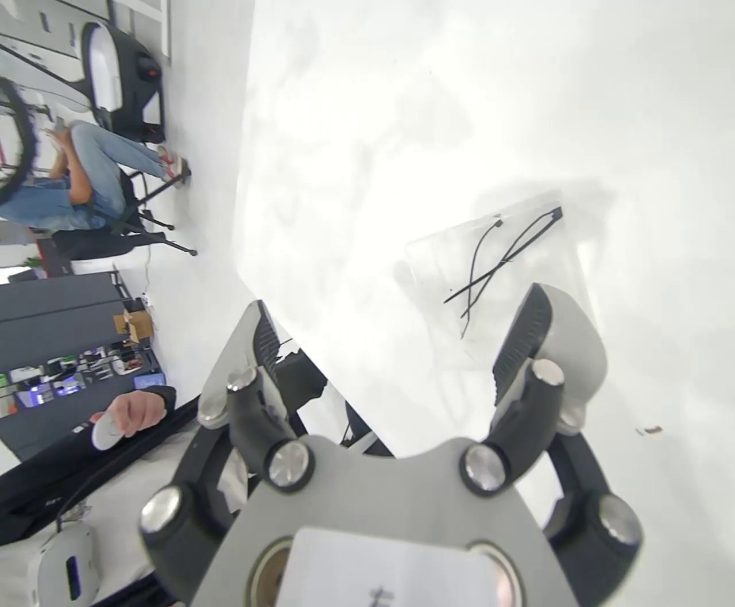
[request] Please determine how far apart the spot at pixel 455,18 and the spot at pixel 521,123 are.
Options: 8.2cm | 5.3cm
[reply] 8.2cm
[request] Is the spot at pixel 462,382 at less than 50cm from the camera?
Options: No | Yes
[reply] Yes
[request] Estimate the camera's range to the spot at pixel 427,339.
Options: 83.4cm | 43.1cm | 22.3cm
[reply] 22.3cm
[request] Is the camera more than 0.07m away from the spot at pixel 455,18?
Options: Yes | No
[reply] Yes
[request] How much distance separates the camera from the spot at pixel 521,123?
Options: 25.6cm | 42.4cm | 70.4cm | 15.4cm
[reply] 15.4cm
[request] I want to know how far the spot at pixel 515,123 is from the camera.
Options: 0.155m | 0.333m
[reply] 0.155m
